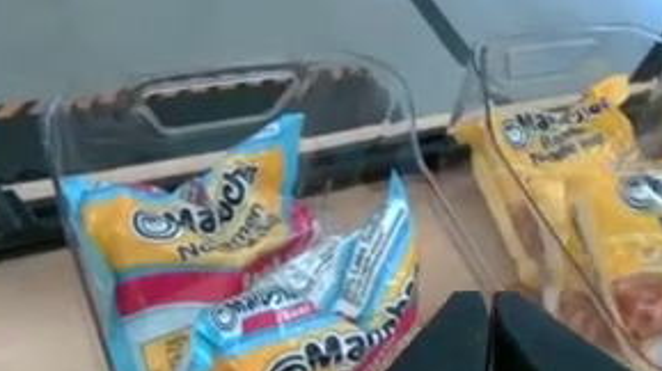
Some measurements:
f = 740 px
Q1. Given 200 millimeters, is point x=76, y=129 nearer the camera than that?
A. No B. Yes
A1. A.

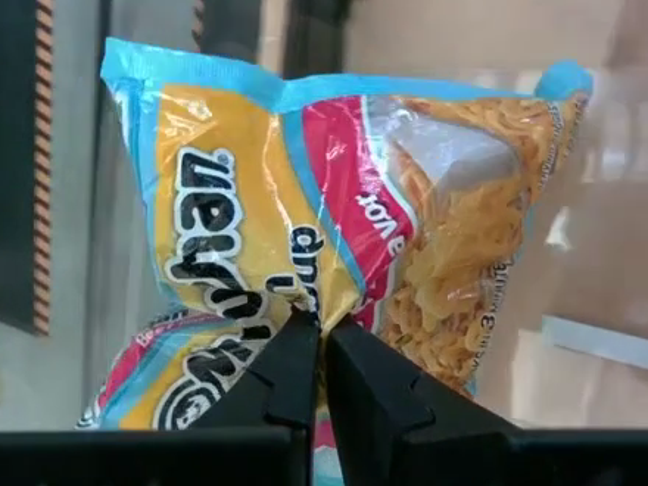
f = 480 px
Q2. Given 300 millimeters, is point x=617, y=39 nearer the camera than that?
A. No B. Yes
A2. B.

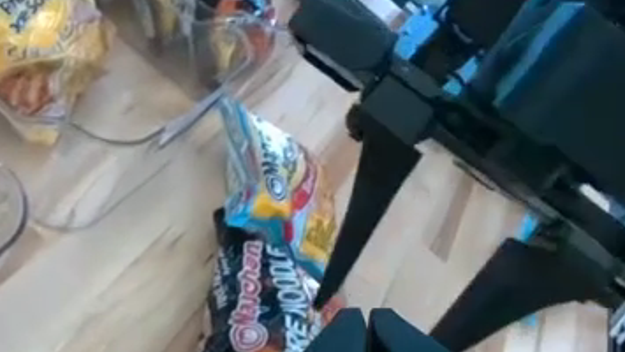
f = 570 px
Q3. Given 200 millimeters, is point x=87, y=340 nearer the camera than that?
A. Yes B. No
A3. B.

